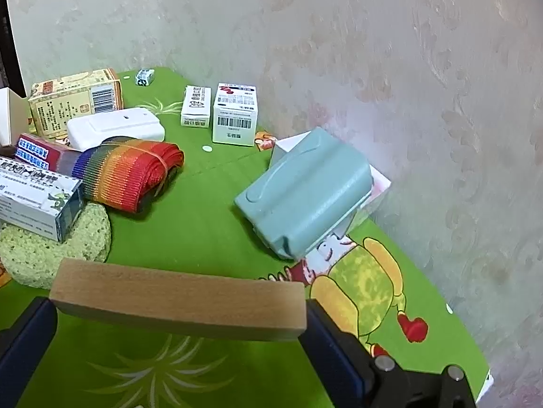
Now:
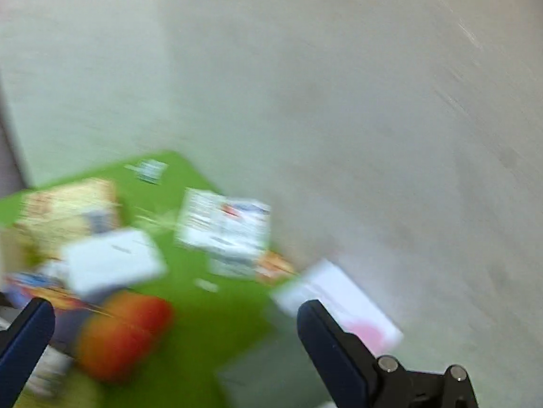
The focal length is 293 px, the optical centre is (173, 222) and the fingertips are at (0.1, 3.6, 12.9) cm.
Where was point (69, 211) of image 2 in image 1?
[74, 87]
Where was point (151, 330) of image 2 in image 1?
[165, 158]
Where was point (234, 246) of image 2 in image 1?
[234, 109]
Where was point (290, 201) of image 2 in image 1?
[275, 81]
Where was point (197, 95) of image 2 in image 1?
[190, 12]
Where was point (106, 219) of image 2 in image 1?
[110, 94]
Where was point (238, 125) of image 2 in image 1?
[228, 30]
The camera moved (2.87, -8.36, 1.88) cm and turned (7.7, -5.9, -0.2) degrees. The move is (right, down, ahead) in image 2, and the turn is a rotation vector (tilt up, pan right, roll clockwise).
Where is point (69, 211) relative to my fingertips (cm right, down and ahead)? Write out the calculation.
Same point in image 1: (74, 87)
Lens distortion: too large to triangulate
Estimated depth ≈ 24.5 cm
Right of the camera ≈ -9.1 cm
Down from the camera ≈ -1.0 cm
From the fingertips = (right, down, depth) - fingertips = (-9.1, -1.0, 24.5) - (0.1, 3.6, 12.9) = (-9.2, -4.6, 11.6) cm
Would closing now pinch that exact spot? no
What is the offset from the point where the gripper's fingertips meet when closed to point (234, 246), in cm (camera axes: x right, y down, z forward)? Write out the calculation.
Same point in image 1: (234, 109)
Lens distortion: too large to triangulate
Estimated depth ≈ 21.2 cm
Right of the camera = (x - centre x) · depth / focal length = (234 - 173) · 21.2 / 293 = 4.4 cm
Down from the camera = (y - centre y) · depth / focal length = (246 - 222) · 21.2 / 293 = 1.7 cm
From the fingertips = (right, down, depth) - fingertips = (4.4, 1.7, 21.2) - (0.1, 3.6, 12.9) = (4.3, -1.9, 8.3) cm
Would closing now pinch that exact spot? no
